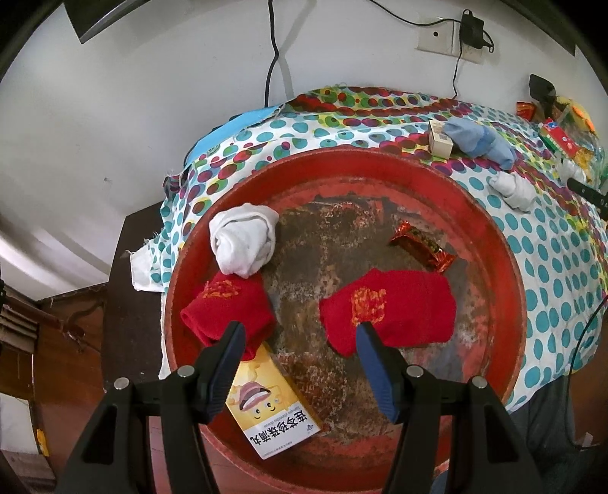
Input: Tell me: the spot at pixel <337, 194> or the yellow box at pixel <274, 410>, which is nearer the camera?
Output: The yellow box at pixel <274, 410>
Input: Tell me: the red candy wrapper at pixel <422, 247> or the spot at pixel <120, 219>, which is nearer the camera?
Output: The red candy wrapper at pixel <422, 247>
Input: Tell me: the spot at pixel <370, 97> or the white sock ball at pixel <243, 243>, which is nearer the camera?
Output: The white sock ball at pixel <243, 243>
